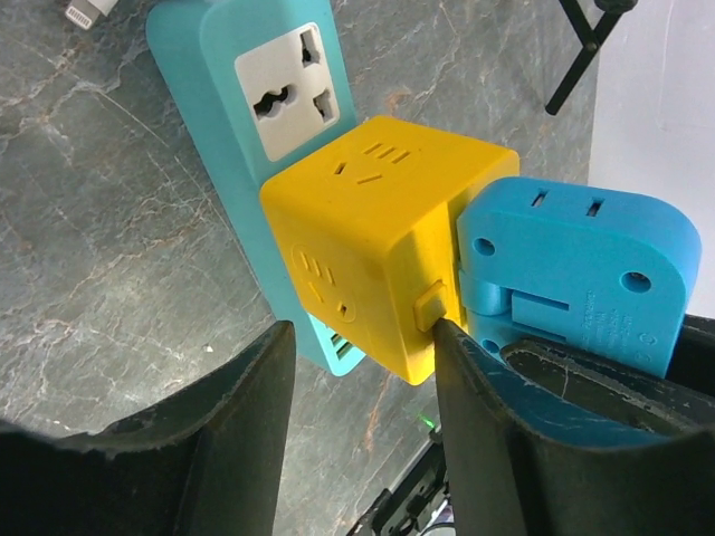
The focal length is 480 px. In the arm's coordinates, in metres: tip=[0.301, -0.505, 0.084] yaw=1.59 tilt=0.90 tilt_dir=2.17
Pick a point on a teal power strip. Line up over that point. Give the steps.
Teal power strip: at (247, 53)
Going straight down, the gripper lands at: (362, 329)
Gap right in the picture ≈ -0.005 m
Gap up in the picture ≈ 0.078 m
Picture right, in the arm's axes = (cos(yaw), sin(yaw)) = (cos(1.59), sin(1.59)) = (-0.019, 1.000)
Picture up, in the arm's axes = (-sin(yaw), cos(yaw)) = (-1.000, -0.019)
Move = gap right · picture right + gap up · picture up = -0.005 · (-0.019, 1.000) + 0.078 · (-1.000, -0.019) = (-0.078, -0.006) m
Target = tip + move = (0.301, -0.505) + (-0.078, -0.006) = (0.223, -0.511) m
Length of the move = √((-0.078)² + (-0.006)²) = 0.078 m
Lined up before the move (within 0.02 m)? 0.078 ≥ 0.02, so no
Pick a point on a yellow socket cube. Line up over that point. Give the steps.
Yellow socket cube: at (365, 203)
Going straight down, the gripper lands at: (362, 329)
Gap right in the picture ≈ 0.002 m
Gap up in the picture ≈ 0.040 m
Picture right, in the arm's axes = (cos(yaw), sin(yaw)) = (cos(1.59), sin(1.59)) = (-0.019, 1.000)
Picture up, in the arm's axes = (-sin(yaw), cos(yaw)) = (-1.000, -0.019)
Move = gap right · picture right + gap up · picture up = 0.002 · (-0.019, 1.000) + 0.040 · (-1.000, -0.019) = (-0.040, 0.001) m
Target = tip + move = (0.301, -0.505) + (-0.040, 0.001) = (0.261, -0.504) m
Length of the move = √((-0.040)² + 0.001²) = 0.040 m
Lined up before the move (within 0.02 m)? 0.040 ≥ 0.02, so no
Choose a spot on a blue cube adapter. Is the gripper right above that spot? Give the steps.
Blue cube adapter: at (579, 254)
Going straight down, the gripper lands at: (362, 329)
Gap right in the picture ≈ 0.015 m
Gap up in the picture ≈ 0.037 m
Picture right, in the arm's axes = (cos(yaw), sin(yaw)) = (cos(1.59), sin(1.59)) = (-0.019, 1.000)
Picture up, in the arm's axes = (-sin(yaw), cos(yaw)) = (-1.000, -0.019)
Move = gap right · picture right + gap up · picture up = 0.015 · (-0.019, 1.000) + 0.037 · (-1.000, -0.019) = (-0.037, 0.014) m
Target = tip + move = (0.301, -0.505) + (-0.037, 0.014) = (0.264, -0.491) m
Length of the move = √((-0.037)² + 0.014²) = 0.040 m
Lined up (within 0.02 m)? 0.040 ≥ 0.02, so no
